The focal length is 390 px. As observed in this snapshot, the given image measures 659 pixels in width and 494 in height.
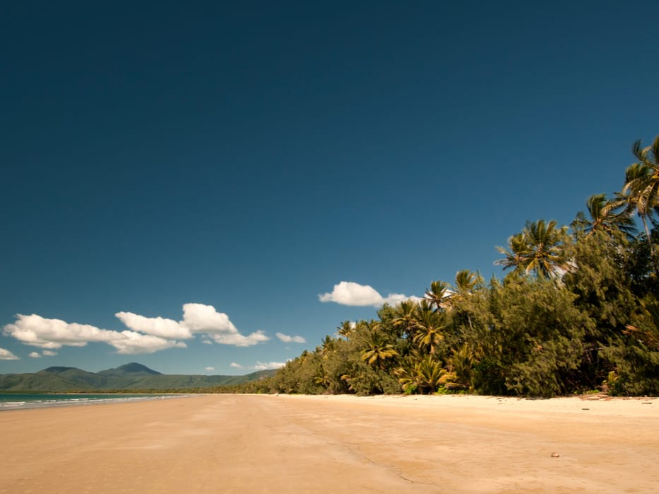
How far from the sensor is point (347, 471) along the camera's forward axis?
539cm

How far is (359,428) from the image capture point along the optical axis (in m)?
10.8

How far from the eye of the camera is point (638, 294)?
21.6 m

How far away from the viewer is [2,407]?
33.3 m

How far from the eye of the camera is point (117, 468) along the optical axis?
6193 millimetres

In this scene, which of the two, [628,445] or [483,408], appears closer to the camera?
[628,445]

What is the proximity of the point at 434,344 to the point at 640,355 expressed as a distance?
25375 mm

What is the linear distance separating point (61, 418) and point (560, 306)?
2533 cm

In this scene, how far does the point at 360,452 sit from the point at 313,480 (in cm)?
216

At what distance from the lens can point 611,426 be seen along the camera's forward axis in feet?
31.1

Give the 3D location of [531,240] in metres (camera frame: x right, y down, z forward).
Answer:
(20.24, -0.59, 39.27)

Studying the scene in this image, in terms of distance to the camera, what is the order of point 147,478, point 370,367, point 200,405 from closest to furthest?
point 147,478 → point 200,405 → point 370,367

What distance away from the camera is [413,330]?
46.3 meters

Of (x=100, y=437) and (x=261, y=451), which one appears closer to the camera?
(x=261, y=451)

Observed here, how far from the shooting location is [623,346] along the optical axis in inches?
744

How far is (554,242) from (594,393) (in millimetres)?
20670

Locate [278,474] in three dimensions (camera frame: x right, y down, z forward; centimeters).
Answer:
(-71, 319, 541)

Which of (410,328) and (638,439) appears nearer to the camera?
(638,439)

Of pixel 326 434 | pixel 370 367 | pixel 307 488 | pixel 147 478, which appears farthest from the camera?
pixel 370 367

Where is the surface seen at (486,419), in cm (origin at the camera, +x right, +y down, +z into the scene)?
(512, 564, 1263)

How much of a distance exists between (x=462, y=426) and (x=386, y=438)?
3.23 metres

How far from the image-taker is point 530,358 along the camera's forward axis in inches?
857

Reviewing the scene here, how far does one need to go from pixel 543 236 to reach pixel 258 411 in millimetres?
32079
